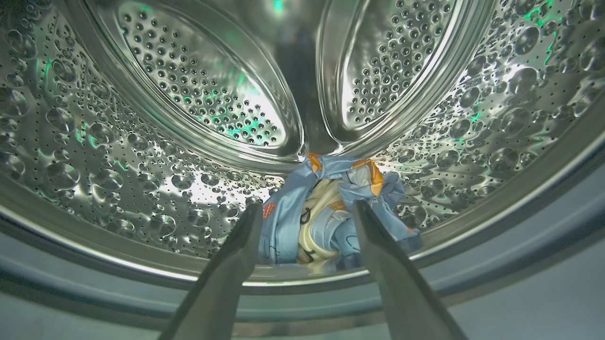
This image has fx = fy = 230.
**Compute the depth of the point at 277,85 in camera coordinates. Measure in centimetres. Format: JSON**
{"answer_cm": 34.2}

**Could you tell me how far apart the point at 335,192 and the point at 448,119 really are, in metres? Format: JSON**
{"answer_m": 0.196}

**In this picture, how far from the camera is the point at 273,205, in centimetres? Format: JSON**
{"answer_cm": 21.3}

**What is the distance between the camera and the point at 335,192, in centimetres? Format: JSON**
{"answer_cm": 20.6}

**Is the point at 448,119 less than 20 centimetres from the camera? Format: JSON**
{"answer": false}

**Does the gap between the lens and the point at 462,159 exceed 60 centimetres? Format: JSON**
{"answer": false}

